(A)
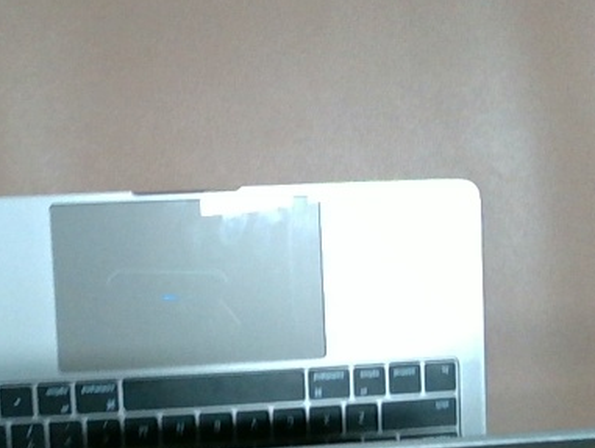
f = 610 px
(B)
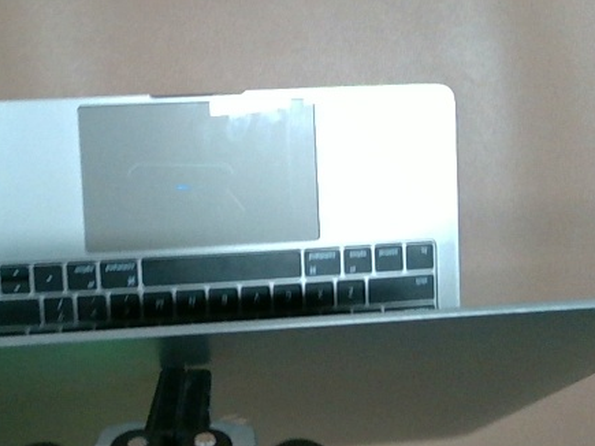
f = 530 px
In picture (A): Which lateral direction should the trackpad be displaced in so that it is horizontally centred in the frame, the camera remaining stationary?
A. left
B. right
B
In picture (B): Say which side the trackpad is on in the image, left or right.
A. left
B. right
A
